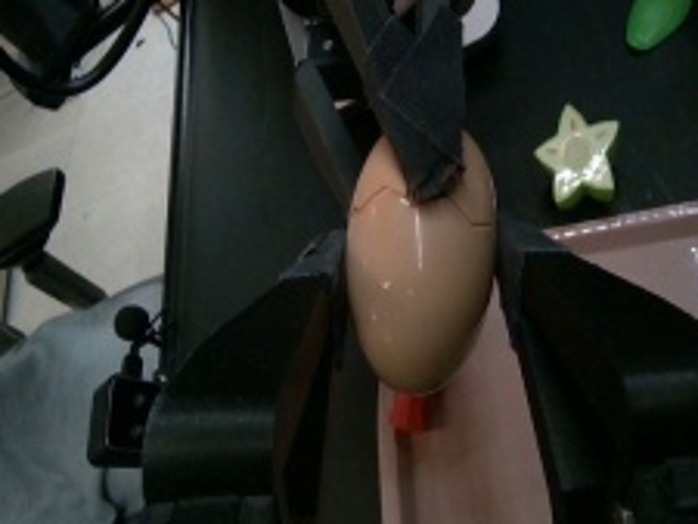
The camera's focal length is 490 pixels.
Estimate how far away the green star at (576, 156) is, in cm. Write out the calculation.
Physical size ≈ 4.1 cm
Edge pixels: (535, 153), (609, 160)
Apparent size = sqrt((609 - 535)^2 + (160 - 153)^2) = 74 px
Distance = focal length * physical size / apparent size = 490 * 4.1 / 74 = 27.1 cm
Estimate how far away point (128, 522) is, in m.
0.61
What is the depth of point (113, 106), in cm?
207.6
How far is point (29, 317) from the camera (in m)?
1.74
